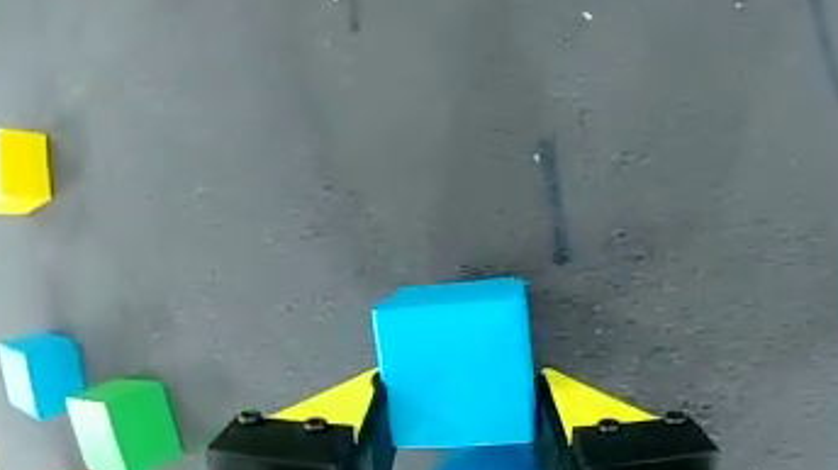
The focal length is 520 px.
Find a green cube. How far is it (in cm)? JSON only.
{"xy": [127, 432], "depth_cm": 12.9}
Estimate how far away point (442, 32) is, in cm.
13.4
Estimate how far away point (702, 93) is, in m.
0.12
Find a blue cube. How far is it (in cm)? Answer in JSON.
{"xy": [456, 364], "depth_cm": 9.6}
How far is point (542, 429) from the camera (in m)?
0.10
